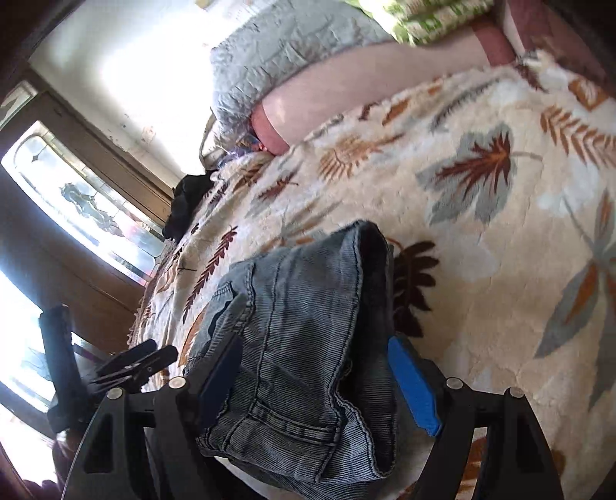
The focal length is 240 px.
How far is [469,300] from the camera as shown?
0.449 feet

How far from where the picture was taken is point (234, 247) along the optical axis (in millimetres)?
429

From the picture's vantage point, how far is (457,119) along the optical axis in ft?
0.765

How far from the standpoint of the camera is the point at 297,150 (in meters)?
0.528

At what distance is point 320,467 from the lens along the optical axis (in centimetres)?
10.2

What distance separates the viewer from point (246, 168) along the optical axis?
669 mm

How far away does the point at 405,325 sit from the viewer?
0.160m

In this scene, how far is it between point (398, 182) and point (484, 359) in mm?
210

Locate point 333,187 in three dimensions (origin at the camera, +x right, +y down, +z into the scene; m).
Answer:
(0.032, -0.122, 0.326)

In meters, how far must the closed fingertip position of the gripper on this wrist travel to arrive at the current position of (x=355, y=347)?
0.029

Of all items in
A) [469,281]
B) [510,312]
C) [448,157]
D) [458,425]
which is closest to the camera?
[458,425]

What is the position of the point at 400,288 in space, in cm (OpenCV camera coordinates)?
(7.1, 1.4, 18.0)

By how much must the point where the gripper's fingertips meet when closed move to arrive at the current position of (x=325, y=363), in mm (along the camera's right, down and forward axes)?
(7, 19, 7)

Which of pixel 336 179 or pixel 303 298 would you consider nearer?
pixel 303 298

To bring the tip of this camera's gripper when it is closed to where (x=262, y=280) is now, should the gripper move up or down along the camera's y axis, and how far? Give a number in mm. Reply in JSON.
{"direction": "up", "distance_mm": 29}

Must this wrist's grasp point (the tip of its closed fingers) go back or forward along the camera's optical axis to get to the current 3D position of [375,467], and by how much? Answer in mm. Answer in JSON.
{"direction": "back", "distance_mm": 40}

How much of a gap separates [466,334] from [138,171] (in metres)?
1.581

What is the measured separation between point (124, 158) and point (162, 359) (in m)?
1.443

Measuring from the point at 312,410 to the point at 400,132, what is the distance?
36.6cm

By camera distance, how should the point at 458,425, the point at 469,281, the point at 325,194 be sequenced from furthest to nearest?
the point at 325,194
the point at 469,281
the point at 458,425

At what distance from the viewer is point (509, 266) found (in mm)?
125

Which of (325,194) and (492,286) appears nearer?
(492,286)

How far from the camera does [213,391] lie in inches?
2.98

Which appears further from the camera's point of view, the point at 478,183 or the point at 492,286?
the point at 478,183

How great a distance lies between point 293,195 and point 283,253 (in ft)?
0.728

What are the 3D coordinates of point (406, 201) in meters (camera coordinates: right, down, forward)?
(0.098, -0.073, 0.225)

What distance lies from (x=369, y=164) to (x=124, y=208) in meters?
1.339
